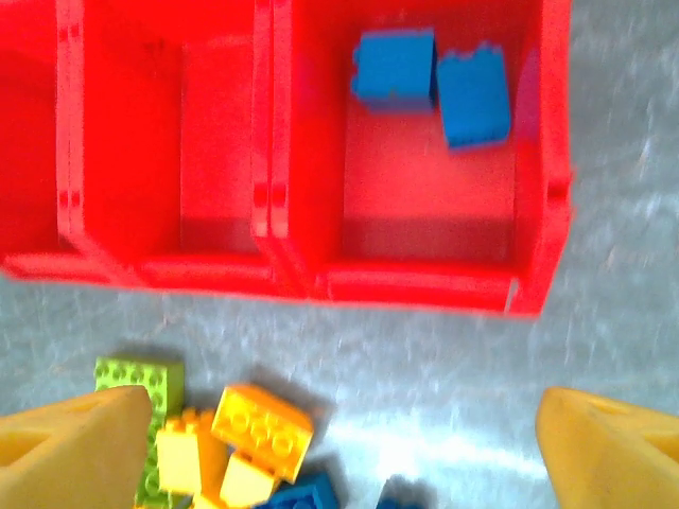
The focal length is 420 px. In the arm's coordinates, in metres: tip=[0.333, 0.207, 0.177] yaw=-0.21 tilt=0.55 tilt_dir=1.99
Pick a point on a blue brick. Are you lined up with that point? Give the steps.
Blue brick: at (312, 492)
Going straight down, the gripper lands at: (435, 306)
Error right in the picture ≈ -0.070 m
Error up in the picture ≈ -0.115 m
Picture right, in the arm's axes = (cos(yaw), sin(yaw)) = (cos(-0.21), sin(-0.21)) = (0.978, -0.208)
Picture up, in the arm's axes = (-sin(yaw), cos(yaw)) = (0.208, 0.978)
Move = error right · picture right + error up · picture up = -0.070 · (0.978, -0.208) + (-0.115) · (0.208, 0.978) = (-0.092, -0.098) m
New position = tip + move = (0.333, 0.207) + (-0.092, -0.098) = (0.241, 0.109) m
Length of the move = √((-0.092)² + (-0.098)²) = 0.134 m
Lined up (within 0.02 m)? 0.134 ≥ 0.02, so no
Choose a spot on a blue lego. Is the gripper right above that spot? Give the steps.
Blue lego: at (395, 60)
Going straight down, the gripper lands at: (435, 306)
Error right in the picture ≈ -0.016 m
Error up in the picture ≈ 0.131 m
Picture right, in the arm's axes = (cos(yaw), sin(yaw)) = (cos(-0.21), sin(-0.21)) = (0.978, -0.208)
Picture up, in the arm's axes = (-sin(yaw), cos(yaw)) = (0.208, 0.978)
Move = error right · picture right + error up · picture up = -0.016 · (0.978, -0.208) + 0.131 · (0.208, 0.978) = (0.012, 0.131) m
New position = tip + move = (0.333, 0.207) + (0.012, 0.131) = (0.345, 0.338) m
Length of the move = √(0.012² + 0.131²) = 0.132 m
Lined up (within 0.02 m)? 0.132 ≥ 0.02, so no
